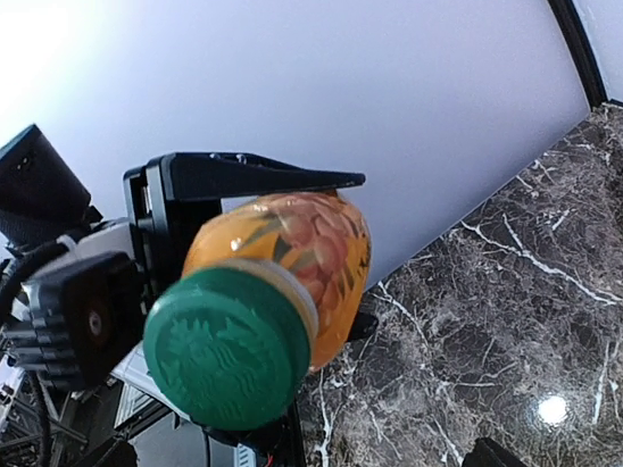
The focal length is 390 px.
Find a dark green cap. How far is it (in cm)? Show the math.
Pixel: (226, 340)
Edges: (168, 289), (286, 407)
Size in the image = √((286 − 168)² + (407 − 289)²) = 167 px
Physical size ≈ 3.8 cm
Depth = focal length × physical size ÷ size in the image = 390 × 3.8 ÷ 167 = 8.9 cm
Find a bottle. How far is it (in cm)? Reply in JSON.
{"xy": [259, 311], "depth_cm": 8.1}
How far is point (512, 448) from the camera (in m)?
0.311
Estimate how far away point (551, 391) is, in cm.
31.8
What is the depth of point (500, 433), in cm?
33.0
